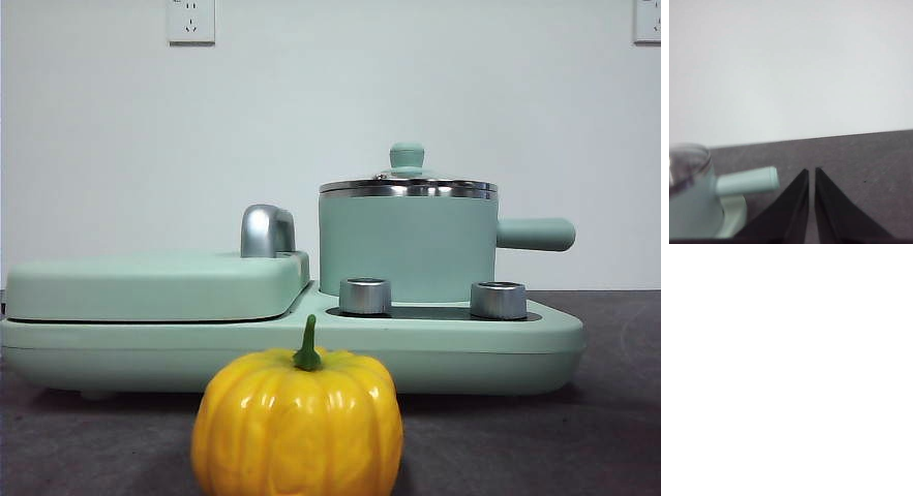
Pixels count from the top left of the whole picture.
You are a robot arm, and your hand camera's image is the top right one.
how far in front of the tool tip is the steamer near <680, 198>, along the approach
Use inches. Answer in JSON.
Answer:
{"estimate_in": 3.8}
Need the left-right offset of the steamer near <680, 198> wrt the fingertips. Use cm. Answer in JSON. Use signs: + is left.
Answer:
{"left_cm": 14.2}
